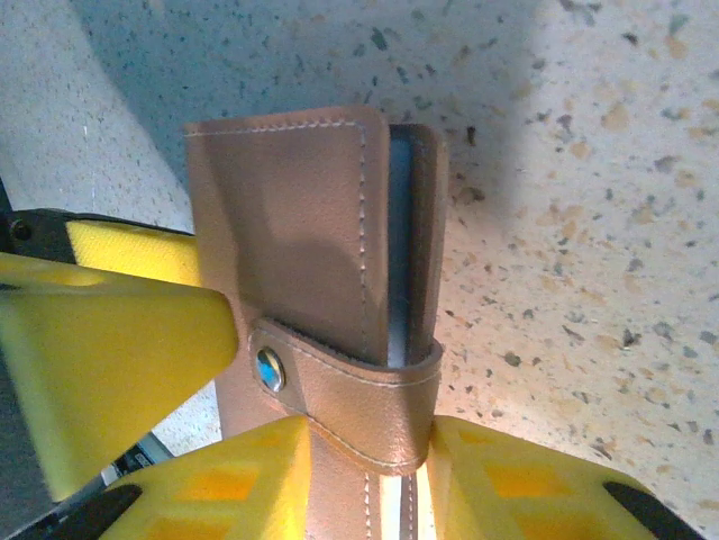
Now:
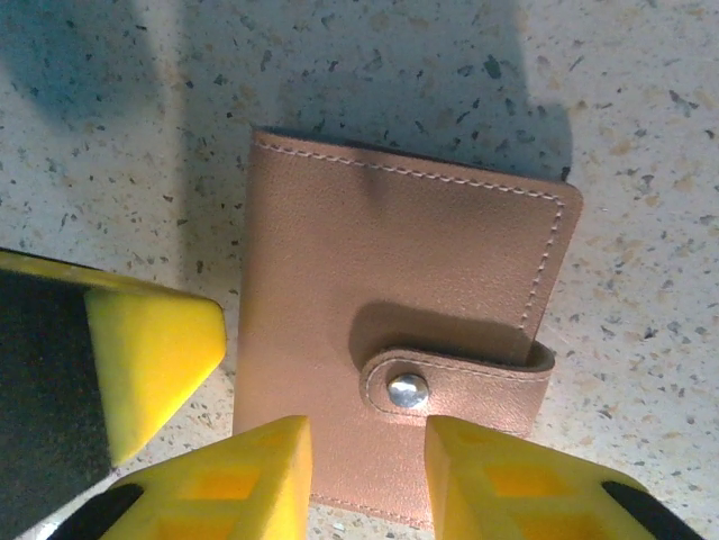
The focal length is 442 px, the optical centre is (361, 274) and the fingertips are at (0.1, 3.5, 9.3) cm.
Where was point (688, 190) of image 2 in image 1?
[623, 126]
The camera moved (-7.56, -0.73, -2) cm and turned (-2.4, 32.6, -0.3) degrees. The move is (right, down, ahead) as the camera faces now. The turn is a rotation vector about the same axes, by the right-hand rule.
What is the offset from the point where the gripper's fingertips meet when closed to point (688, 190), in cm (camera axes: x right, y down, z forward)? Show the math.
Match in image 1: (623, 126)
Lens distortion: small
With the camera's turn undone = (623, 126) rotated by (2.4, -32.6, 0.3) degrees = (348, 128)
Disparity in x = 348 - 688 = -340 px
Pixels from centre = 348 - 361 = -13 px
Depth = (focal length * move right - pixels from centre * move ahead) / disparity = (442 * (-7.56) - (-13) * (-2)) / (-340) = (-3341.52 - 26) / (-340) = -3367.52 / (-340) = 9.9 cm
Right of the camera = (x - centre x) * depth / focal length = (688 - 361) * 9.9 / 442 = 7.3 cm
Down from the camera = (y - centre y) * depth / focal length = (190 - 274) * 9.9 / 442 = -1.9 cm
From the fingertips = (right, down, depth) - fingertips = (7.3, -1.9, 9.9) - (0.1, 3.5, 9.3) = (7.2, -5.4, 0.6) cm
Between the fingers? no
